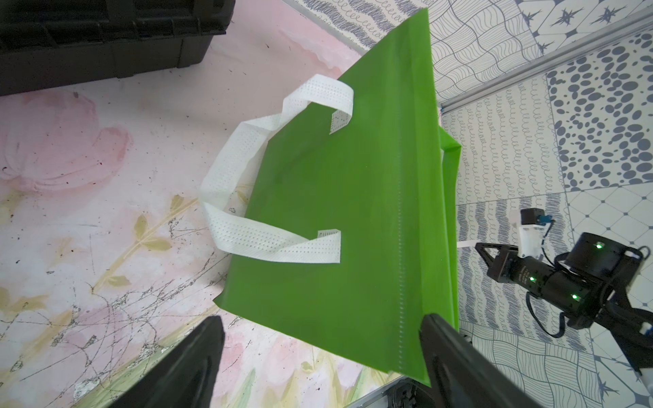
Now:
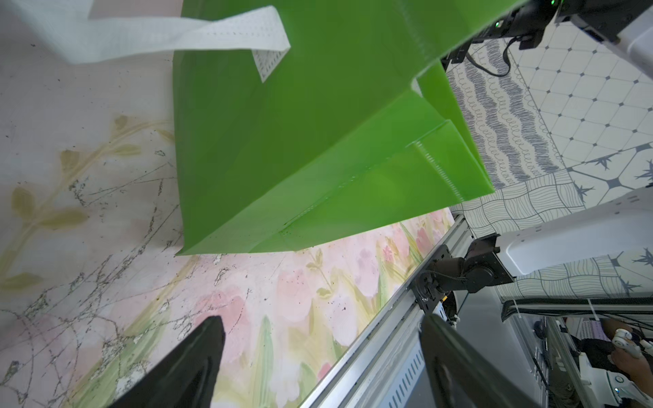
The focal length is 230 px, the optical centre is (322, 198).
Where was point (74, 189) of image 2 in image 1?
[171, 224]
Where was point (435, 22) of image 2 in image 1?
moved
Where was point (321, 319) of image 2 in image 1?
[295, 390]
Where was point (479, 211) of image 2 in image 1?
[488, 344]
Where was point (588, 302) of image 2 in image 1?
out of view
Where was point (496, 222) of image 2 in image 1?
[502, 365]
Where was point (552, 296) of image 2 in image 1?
out of view
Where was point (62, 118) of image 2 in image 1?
[184, 171]
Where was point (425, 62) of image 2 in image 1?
moved
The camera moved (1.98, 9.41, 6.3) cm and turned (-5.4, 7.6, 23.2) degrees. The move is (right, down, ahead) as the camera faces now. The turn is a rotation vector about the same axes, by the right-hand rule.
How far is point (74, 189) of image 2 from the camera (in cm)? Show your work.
Same point in image 1: (171, 224)
Lens distortion: small
Corrected for the turn = (171, 224) rotated by (5.4, -7.6, -23.2) degrees = (148, 272)
Parallax in y = 272 - 189 = 83 px
Pixels from centre = 272 - 198 = 74 px
Depth = (focal length * move down - pixels from centre * move ahead) / parallax = (230 * 9.41 - 74 * 6.3) / 83 = (2164.3 - 466.2) / 83 = 1698.1 / 83 = 20.5 cm
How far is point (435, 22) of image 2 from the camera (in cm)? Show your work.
Same point in image 1: it moved, so can't triangulate
Depth: about 7.0 cm
